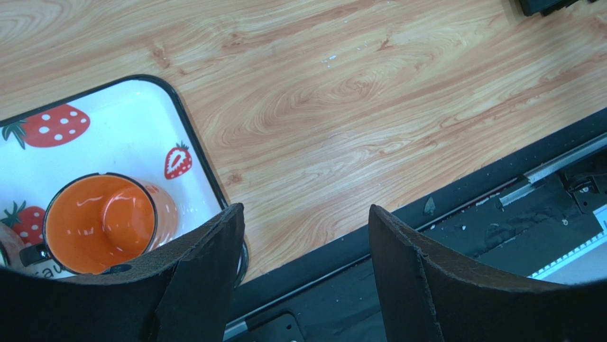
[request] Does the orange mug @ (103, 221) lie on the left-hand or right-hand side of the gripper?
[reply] Left
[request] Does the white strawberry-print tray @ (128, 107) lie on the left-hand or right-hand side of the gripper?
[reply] Left
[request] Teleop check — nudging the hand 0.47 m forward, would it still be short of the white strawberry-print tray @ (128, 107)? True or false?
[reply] False
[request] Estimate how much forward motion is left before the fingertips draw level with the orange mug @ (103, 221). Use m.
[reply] 0.086 m
